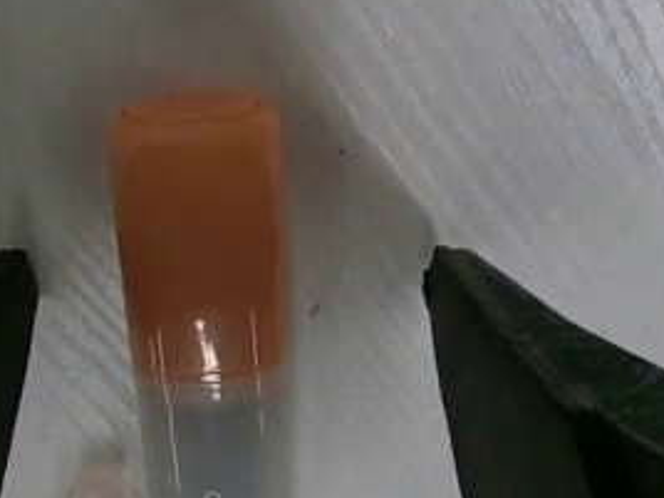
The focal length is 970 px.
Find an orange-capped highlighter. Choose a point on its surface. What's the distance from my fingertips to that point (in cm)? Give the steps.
Where the fingertips would meet: pixel (229, 265), depth ~ 14.9 cm
Orange-capped highlighter: pixel (196, 157), depth ~ 12.8 cm
Ahead = object depth - fingertip depth = 12.8 - 14.9 = -2.1 cm
Right of the fingertips ~ -0.3 cm
Down from the fingertips ~ -1.7 cm
Straight-line distance = sqrt(ahead**2 + right**2 + down**2) = sqrt((-2.1)**2 + (-0.3)**2 + (-1.7)**2) = 2.7 cm
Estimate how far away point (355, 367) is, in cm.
16.3
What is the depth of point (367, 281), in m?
0.156
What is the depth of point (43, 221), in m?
0.149
